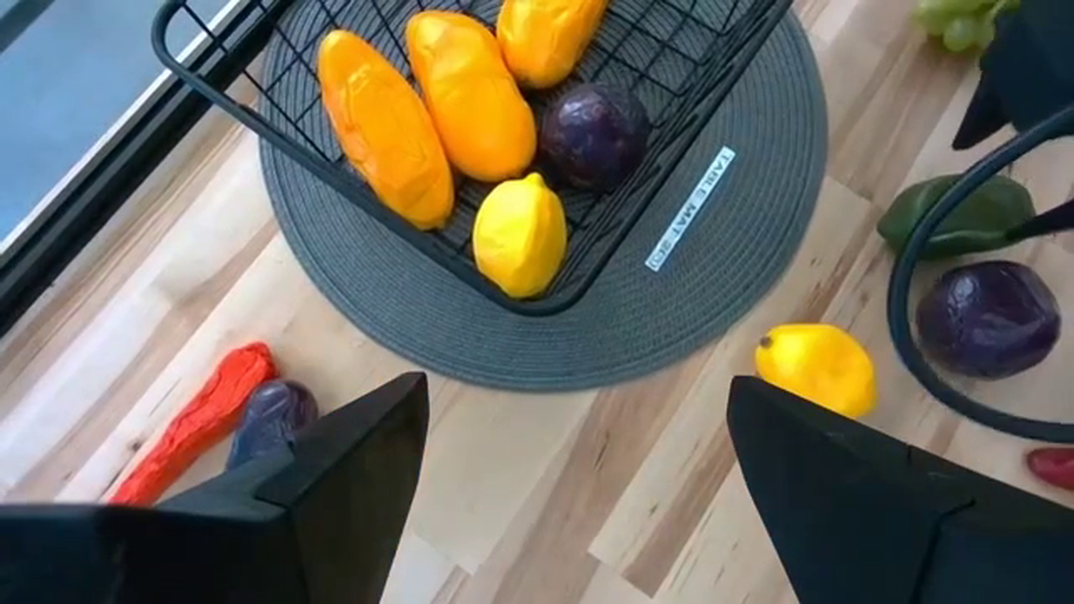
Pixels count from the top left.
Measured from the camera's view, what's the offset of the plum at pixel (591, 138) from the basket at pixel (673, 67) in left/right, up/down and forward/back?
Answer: left by 6.2 centimetres; down by 6.9 centimetres; back by 6.8 centimetres
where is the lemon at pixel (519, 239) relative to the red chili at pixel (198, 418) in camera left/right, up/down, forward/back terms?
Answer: right by 17.8 centimetres; up by 9.9 centimetres; back by 0.4 centimetres
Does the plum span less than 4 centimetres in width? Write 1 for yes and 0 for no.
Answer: 0
